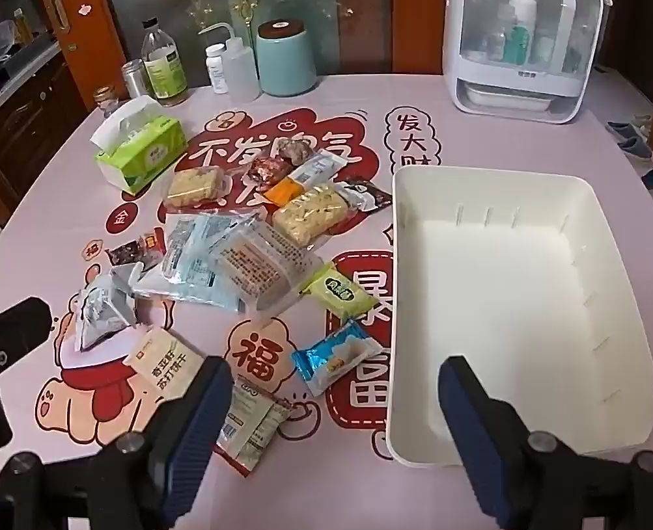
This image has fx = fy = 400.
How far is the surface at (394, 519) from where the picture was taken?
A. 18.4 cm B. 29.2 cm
B. 29.2 cm
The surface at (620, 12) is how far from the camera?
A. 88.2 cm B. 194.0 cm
B. 194.0 cm
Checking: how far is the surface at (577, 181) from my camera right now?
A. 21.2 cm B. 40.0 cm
B. 40.0 cm
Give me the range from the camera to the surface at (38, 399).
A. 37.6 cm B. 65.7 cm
A. 37.6 cm
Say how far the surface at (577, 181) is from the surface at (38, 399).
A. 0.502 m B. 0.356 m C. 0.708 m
C. 0.708 m
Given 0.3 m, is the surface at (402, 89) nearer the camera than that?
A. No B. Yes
A. No
